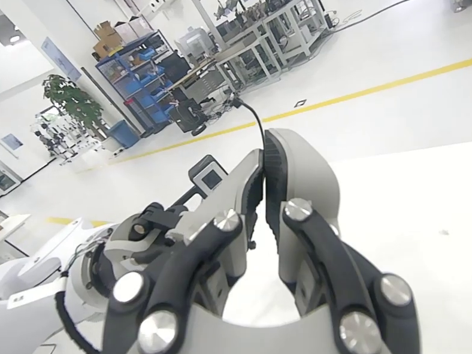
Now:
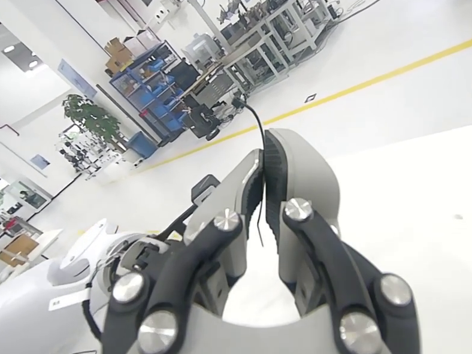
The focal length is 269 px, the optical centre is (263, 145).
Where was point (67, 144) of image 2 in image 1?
[43, 125]
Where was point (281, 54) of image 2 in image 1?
[275, 57]
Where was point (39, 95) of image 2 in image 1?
[18, 72]
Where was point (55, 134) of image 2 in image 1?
[31, 114]
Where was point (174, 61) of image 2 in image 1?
[166, 52]
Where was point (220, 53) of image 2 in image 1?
[214, 49]
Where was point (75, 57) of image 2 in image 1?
[61, 36]
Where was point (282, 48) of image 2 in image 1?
[276, 51]
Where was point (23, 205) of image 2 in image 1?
out of view
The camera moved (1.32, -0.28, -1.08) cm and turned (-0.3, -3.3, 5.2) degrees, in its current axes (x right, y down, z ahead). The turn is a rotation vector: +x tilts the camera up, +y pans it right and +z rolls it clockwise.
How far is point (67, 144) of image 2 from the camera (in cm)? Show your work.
In image 1: (43, 125)
Lens distortion: small
Without the rotation = (43, 125) rotated by (0.3, 3.3, -5.2) degrees = (67, 143)
Disparity in y = 143 - 144 = -1 px, too small to triangulate
Depth ≈ 568.1 cm
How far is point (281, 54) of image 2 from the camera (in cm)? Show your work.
In image 1: (275, 57)
Lens distortion: small
Without the rotation = (275, 57) rotated by (0.3, 3.3, -5.2) degrees = (282, 54)
Disparity in x = 282 - 281 = 1 px, too small to triangulate
Depth ≈ 402.8 cm
